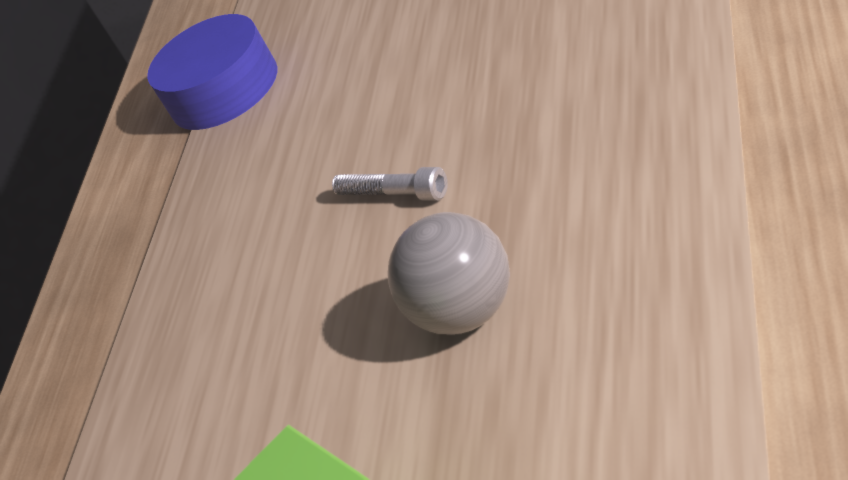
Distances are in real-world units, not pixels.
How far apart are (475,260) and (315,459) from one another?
0.293ft

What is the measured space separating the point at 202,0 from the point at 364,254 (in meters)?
0.257

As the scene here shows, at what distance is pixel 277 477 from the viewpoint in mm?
375

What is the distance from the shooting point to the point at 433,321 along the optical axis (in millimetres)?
434

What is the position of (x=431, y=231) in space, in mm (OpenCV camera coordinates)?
(2, -3, 433)

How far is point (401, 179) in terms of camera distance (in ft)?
1.673

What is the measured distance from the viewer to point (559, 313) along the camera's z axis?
443 millimetres

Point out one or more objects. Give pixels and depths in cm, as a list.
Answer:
- cylinder (213,72): 59.6 cm
- bolt (386,184): 51.3 cm

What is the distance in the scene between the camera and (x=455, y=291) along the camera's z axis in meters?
0.427

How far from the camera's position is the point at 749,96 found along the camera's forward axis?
48.6 cm

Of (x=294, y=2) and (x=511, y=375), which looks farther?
(x=294, y=2)

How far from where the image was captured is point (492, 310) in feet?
1.439

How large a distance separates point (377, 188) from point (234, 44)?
13.0cm

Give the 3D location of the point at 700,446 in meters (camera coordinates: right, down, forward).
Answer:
(0.078, 0.058, 0.384)

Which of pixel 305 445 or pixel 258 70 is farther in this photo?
pixel 258 70

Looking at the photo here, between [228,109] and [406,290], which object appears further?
[228,109]

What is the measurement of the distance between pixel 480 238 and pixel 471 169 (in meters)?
0.085

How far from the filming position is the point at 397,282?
0.435 m
